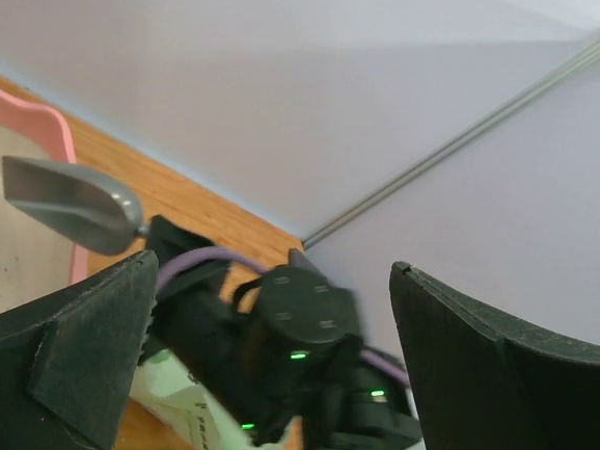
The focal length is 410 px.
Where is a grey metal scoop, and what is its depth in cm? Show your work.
Position in the image: (88, 207)
Edge pixels: (2, 164), (142, 234)
Size in pixels = sqrt((142 - 2)**2 + (234 - 164)**2) = 157 px
Actual size ~ 14.7 cm
Depth = focal length * actual size / size in pixels = 410 * 14.7 / 157 = 38.4 cm
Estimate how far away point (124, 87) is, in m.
0.78
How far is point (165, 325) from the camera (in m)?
0.29
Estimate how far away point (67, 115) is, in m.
0.77
